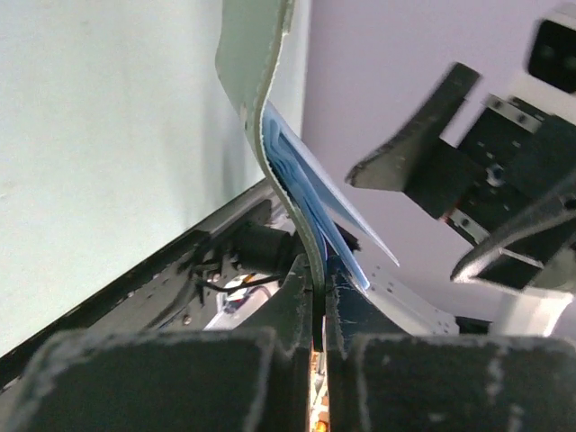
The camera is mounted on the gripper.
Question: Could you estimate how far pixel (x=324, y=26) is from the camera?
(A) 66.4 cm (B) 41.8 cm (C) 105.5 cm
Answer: (A)

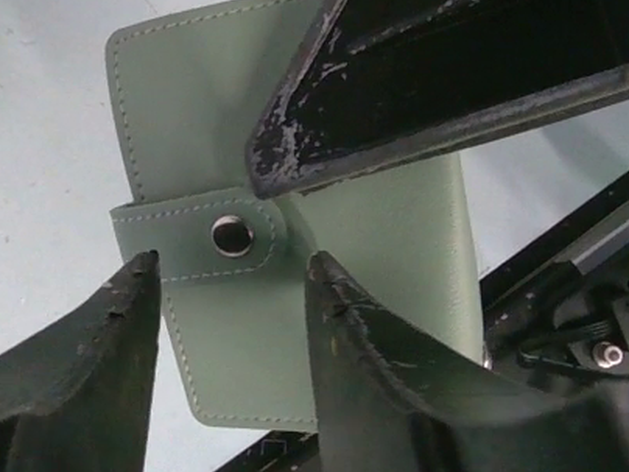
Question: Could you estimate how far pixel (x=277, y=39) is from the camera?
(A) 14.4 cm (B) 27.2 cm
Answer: (A)

